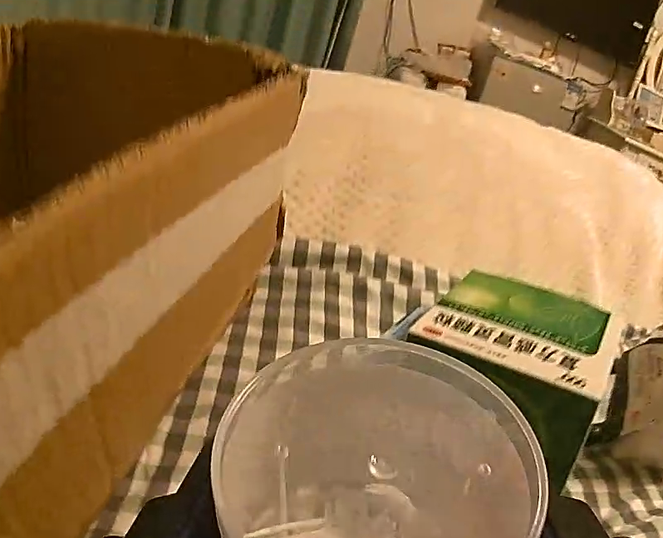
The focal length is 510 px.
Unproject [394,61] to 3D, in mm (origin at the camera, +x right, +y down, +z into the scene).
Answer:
(255, -897, 2062)

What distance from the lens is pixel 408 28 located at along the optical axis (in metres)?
2.056

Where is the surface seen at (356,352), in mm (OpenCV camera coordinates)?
(5, 17, 101)

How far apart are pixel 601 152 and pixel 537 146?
0.156 metres

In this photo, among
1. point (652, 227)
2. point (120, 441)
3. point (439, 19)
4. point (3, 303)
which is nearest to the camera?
point (3, 303)

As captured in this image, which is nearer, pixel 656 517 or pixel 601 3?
pixel 656 517

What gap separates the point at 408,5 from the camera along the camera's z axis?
201.0 centimetres

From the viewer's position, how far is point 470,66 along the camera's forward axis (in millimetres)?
1834

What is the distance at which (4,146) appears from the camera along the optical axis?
1.008 feet

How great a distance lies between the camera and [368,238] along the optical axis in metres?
0.385

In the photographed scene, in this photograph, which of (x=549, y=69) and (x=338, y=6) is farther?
(x=338, y=6)

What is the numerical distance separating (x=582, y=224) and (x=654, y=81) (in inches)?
82.74

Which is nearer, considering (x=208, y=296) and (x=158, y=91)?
(x=208, y=296)

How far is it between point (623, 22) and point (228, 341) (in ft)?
7.903

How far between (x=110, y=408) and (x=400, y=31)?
2237 millimetres

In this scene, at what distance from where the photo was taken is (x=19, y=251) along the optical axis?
8.7cm

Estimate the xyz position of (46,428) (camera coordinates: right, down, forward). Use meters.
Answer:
(-0.071, 0.038, 0.109)

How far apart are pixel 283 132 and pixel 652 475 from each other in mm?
285

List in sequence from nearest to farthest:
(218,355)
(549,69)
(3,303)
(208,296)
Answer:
(3,303) < (208,296) < (218,355) < (549,69)

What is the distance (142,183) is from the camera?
12.6 centimetres

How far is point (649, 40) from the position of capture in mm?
1887

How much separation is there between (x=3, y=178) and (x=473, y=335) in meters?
0.334

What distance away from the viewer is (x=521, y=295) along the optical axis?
24.7cm
